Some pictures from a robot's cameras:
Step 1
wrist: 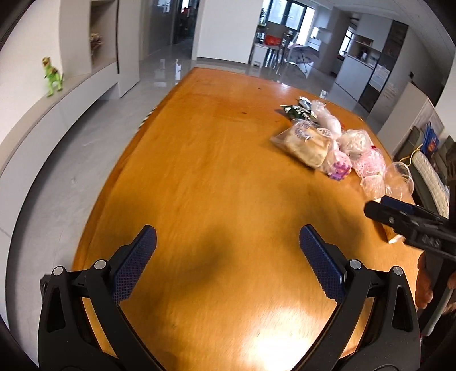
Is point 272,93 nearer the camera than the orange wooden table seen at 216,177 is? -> no
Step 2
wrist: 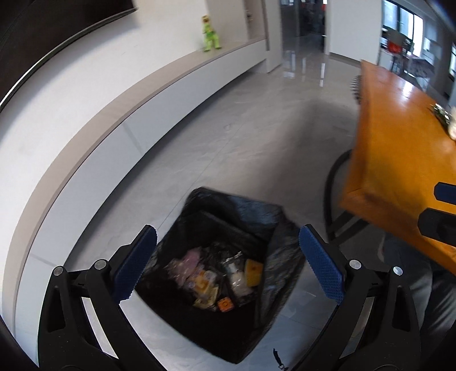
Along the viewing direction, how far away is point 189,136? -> 91.4 centimeters
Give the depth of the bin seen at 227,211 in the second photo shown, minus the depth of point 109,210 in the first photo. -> 26.7 centimeters
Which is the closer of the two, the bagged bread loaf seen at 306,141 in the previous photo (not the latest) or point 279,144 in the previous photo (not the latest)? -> the bagged bread loaf seen at 306,141 in the previous photo (not the latest)
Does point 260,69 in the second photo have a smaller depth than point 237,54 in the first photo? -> yes
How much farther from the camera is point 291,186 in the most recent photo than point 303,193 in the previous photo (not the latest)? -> 41.7 centimeters
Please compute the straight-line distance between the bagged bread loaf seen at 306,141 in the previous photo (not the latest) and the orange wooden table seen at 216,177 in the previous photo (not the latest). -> 15.2 centimeters
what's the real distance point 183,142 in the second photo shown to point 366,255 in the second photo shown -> 97.6 centimeters
